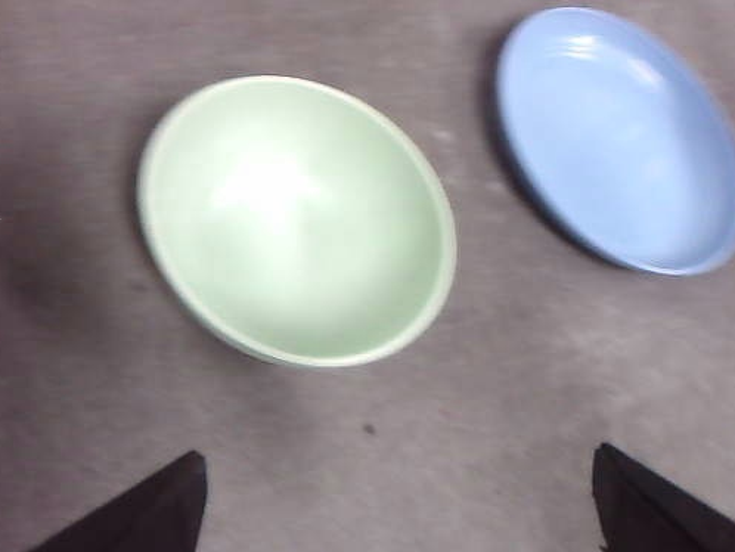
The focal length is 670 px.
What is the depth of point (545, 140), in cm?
44.2
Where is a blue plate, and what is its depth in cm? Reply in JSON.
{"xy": [622, 143], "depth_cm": 47.4}
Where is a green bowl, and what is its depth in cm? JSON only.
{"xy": [297, 220], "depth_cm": 33.8}
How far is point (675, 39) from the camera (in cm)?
55.4
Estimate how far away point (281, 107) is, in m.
0.313
